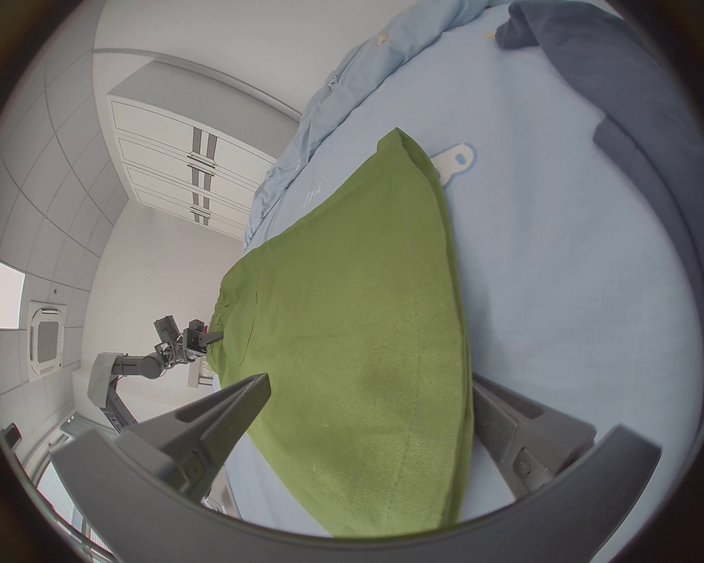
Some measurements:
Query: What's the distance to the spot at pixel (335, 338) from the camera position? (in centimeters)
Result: ~11.6 cm
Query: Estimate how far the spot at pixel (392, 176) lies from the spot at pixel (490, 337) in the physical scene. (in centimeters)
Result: ~10.8 cm
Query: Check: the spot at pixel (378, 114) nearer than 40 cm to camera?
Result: yes
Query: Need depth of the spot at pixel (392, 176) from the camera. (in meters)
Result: ~0.114 m
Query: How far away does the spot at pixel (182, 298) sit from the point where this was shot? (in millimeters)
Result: ~2623 mm
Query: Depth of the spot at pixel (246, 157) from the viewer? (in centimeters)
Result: ~105.4 cm
